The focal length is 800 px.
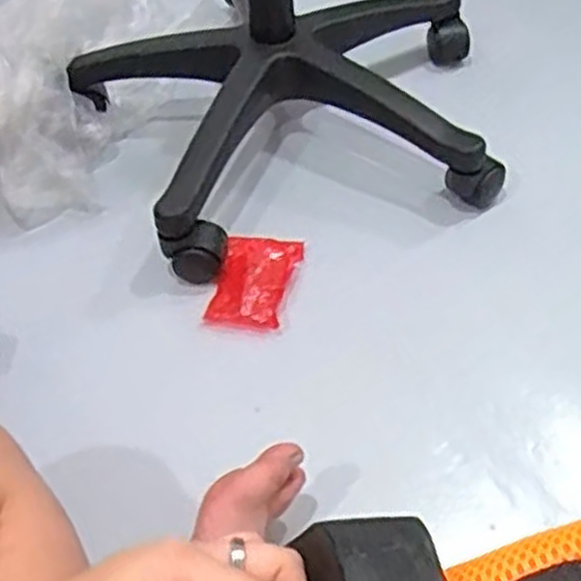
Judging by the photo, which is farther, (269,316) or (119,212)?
(119,212)

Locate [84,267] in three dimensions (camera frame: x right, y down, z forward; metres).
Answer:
(-0.201, -0.023, 0.787)

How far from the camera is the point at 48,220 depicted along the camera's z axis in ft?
2.729

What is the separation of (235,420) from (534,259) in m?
0.315

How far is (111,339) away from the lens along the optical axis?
739 mm

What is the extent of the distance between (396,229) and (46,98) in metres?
0.382

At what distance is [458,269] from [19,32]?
1.748 feet

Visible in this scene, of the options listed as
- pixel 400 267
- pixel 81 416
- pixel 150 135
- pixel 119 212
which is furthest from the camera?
pixel 150 135

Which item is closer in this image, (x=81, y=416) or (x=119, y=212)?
(x=81, y=416)

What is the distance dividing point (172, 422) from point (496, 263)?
32.9 cm

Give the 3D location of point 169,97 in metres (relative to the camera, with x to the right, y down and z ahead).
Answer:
(-0.144, -0.230, 0.943)

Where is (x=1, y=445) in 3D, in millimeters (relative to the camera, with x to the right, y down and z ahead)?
(-160, 85, 454)

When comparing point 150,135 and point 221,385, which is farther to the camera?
point 150,135

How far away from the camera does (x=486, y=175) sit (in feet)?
2.590

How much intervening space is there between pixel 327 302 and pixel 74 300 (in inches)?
9.42

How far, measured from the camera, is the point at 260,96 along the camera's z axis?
31.32 inches

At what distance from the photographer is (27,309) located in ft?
2.490

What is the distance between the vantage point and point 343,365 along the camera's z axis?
699 millimetres

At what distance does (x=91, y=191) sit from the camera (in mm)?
839

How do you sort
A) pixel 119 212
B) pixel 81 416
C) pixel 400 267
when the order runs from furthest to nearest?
pixel 119 212
pixel 400 267
pixel 81 416

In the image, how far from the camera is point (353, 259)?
30.62 inches

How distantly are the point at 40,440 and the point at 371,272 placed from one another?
327mm

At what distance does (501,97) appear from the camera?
926 mm
